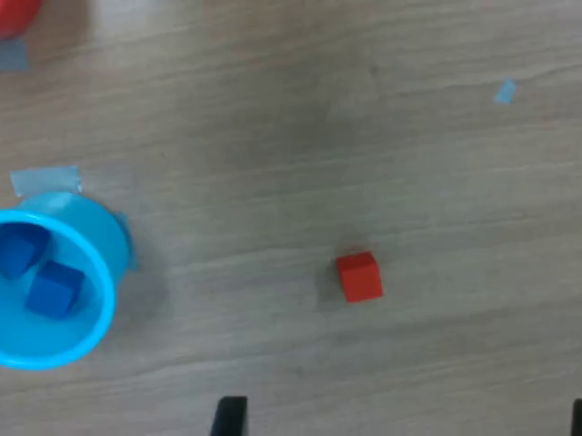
If a tool must reach the blue cube at pixel (55, 290) from the side not facing the small red cube at pixel (358, 270), is that left or right, from the camera's view?
[A] right
[B] left
[B] left
After rotating the image a quarter turn to the right, would the blue cube at pixel (55, 290) sit below or above the small red cube at pixel (358, 270)?
[A] below
[B] above
[B] above
